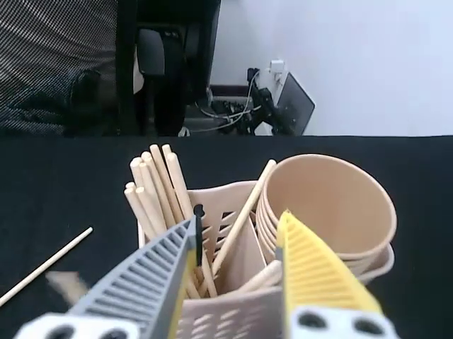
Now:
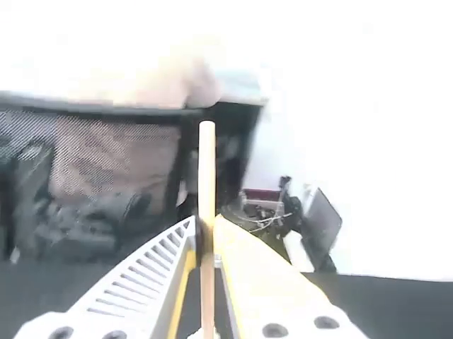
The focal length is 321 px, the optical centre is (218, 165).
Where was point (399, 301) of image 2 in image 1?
[384, 153]
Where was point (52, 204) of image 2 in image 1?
out of view
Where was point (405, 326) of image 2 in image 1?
[391, 175]
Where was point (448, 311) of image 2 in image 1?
[434, 161]
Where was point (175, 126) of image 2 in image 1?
out of view
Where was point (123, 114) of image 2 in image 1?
out of view
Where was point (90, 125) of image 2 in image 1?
out of view
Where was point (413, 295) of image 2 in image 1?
[398, 147]
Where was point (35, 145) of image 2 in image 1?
out of view
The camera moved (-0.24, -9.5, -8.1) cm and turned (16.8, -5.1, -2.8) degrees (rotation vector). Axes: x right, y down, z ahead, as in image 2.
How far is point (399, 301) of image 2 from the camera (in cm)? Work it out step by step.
Same point in image 1: (384, 153)
Lens distortion: small
Corrected for the turn = (384, 153) rotated by (-16.8, 5.1, 2.8) degrees = (427, 261)
Disparity in y = 261 - 301 = -40 px
Pixels from centre = 261 - 165 = 96 px
Depth = (focal length * move down - pixels from centre * move ahead) / disparity = (321 * (-9.5) - 96 * (-8.1)) / (-40) = (-3049.5 - (-777.6)) / (-40) = -2271.9 / (-40) = 56.8 cm
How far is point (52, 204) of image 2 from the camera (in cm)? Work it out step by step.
Same point in image 1: out of view, so can't triangulate
Depth ≈ 71.2 cm
